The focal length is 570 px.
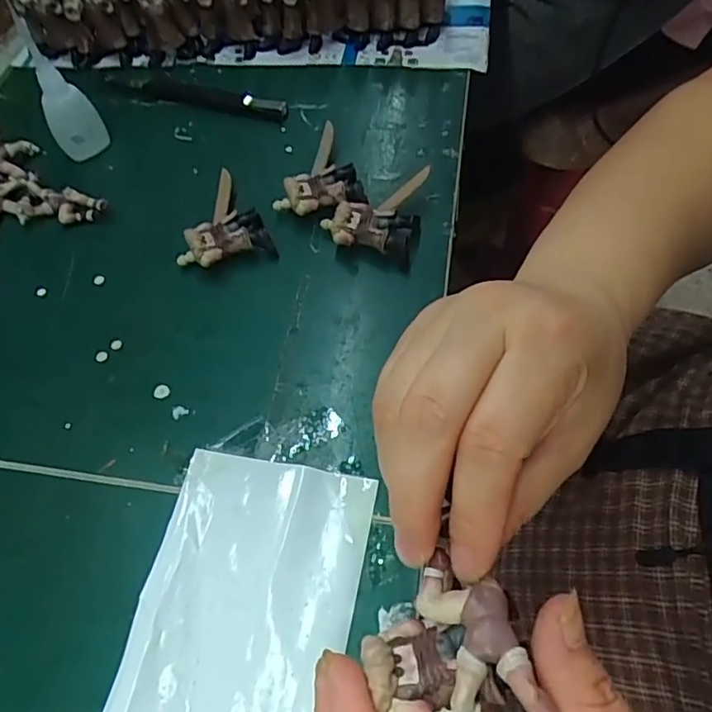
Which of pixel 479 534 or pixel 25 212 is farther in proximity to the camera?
pixel 25 212

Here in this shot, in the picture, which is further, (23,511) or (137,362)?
(137,362)

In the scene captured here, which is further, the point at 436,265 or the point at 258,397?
the point at 436,265

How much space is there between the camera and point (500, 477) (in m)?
0.16

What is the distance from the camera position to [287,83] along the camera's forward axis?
45.8cm

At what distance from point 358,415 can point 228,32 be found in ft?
1.21

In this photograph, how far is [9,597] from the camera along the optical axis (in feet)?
0.91

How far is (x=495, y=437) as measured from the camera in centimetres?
15.8

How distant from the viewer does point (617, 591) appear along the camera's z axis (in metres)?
0.30

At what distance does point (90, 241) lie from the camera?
1.286ft

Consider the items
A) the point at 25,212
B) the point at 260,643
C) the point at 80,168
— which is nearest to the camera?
the point at 260,643

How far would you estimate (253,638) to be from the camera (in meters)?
0.26

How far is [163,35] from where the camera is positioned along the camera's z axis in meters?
0.47

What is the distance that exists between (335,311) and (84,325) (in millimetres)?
157

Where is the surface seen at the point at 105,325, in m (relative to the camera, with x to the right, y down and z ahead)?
(-0.155, -0.019, 0.355)

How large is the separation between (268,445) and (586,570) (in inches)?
7.57

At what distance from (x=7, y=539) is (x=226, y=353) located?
0.481 feet

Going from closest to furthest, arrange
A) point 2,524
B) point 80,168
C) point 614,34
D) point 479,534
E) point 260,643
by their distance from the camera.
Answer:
point 479,534
point 260,643
point 2,524
point 80,168
point 614,34

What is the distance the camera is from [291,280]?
0.36 metres

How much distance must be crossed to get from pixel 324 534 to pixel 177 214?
23.9cm

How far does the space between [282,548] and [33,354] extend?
7.86 inches

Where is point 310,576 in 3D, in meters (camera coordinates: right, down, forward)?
(-0.022, 0.104, 0.270)

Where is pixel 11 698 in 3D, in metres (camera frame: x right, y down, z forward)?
(-0.153, 0.152, 0.255)
